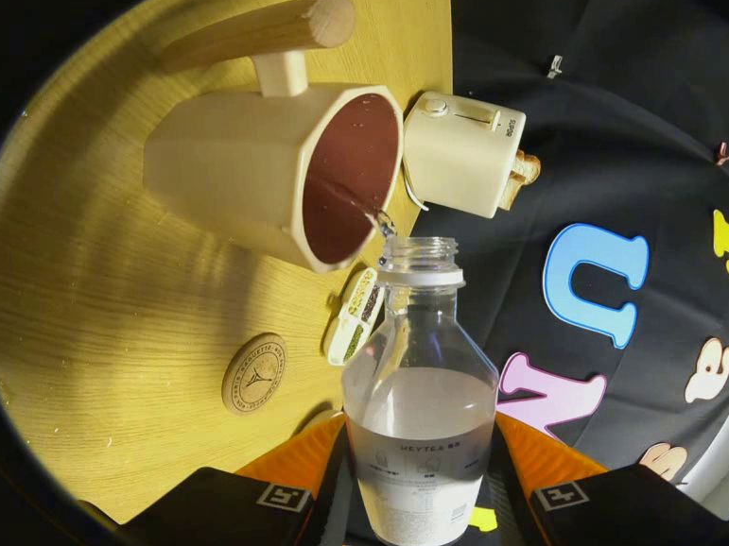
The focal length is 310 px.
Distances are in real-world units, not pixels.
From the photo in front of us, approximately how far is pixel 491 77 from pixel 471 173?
72.7 centimetres

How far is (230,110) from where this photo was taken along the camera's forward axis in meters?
0.076

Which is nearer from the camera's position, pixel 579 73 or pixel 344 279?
pixel 344 279

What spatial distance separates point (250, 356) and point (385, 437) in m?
0.178

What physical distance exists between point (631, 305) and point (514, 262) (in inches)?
13.81

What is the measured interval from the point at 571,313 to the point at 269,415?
0.673m

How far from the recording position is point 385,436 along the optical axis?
0.297 feet

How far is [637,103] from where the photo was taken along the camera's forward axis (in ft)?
1.863

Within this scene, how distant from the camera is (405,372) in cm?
9.6

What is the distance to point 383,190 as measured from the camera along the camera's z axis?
13.1 centimetres

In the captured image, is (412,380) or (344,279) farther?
(344,279)

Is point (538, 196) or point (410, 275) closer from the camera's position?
point (410, 275)

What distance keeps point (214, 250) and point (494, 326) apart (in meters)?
0.626

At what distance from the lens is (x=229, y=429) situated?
22.3 cm

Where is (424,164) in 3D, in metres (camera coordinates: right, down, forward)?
(0.077, -0.175, 0.405)

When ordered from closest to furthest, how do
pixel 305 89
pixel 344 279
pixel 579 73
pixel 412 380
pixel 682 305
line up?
1. pixel 305 89
2. pixel 412 380
3. pixel 344 279
4. pixel 682 305
5. pixel 579 73

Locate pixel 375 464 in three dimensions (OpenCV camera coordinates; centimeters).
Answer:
(0.0, 8.0, 9.4)

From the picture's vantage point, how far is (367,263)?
0.452 meters

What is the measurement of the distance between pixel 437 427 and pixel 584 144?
976mm

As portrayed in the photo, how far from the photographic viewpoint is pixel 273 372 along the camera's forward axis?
0.275 meters

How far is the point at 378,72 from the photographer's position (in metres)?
0.269

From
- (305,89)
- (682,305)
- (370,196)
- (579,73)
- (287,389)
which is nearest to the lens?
(305,89)

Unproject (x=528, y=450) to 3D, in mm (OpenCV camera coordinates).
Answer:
(57, 77, 86)
